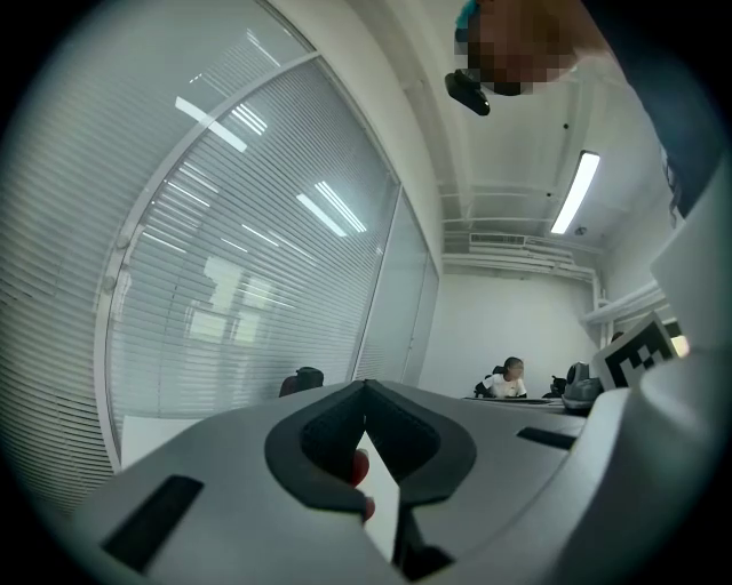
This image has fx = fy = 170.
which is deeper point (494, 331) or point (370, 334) Point (494, 331)
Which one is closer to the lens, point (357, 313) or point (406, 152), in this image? Point (357, 313)
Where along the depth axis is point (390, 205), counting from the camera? 3.9 feet
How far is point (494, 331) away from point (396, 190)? 8.4 feet
